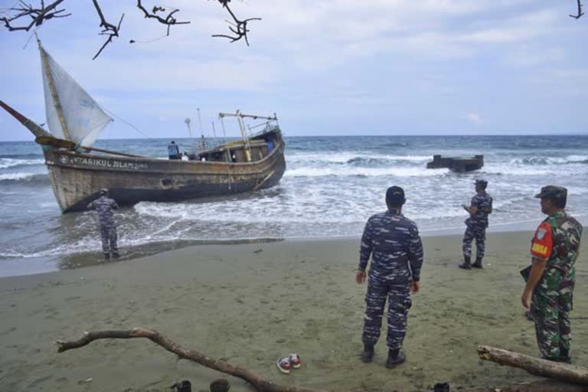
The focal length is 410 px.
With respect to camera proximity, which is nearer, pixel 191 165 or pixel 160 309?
pixel 160 309

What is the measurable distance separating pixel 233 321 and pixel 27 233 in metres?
9.27

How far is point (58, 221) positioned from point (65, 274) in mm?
6616

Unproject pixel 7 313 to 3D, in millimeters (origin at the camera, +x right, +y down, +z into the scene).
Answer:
(-3896, 1597, 5535)

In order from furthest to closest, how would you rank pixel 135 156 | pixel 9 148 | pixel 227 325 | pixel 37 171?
pixel 9 148 → pixel 37 171 → pixel 135 156 → pixel 227 325

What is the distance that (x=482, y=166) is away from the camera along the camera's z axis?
27.9 metres

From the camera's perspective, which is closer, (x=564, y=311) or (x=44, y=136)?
(x=564, y=311)

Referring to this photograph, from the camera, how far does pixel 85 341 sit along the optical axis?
355 centimetres

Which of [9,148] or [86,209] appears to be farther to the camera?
[9,148]

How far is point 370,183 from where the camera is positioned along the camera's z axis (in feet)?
73.6

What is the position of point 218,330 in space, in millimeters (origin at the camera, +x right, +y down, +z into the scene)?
(-882, 1572, 4766)

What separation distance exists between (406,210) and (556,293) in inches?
395

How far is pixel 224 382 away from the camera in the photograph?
3408mm

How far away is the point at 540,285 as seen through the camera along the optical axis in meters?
3.29

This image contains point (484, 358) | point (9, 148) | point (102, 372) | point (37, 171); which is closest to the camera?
point (484, 358)

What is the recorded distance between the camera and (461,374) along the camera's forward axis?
3611 mm

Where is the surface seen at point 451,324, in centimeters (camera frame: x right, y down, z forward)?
(179, 146, 463)

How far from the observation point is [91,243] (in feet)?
33.0

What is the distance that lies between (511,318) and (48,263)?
8.39 meters

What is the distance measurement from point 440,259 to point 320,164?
28.7 m

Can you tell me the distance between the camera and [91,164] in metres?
14.4

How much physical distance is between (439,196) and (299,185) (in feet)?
25.7

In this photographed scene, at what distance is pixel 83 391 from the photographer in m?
3.60
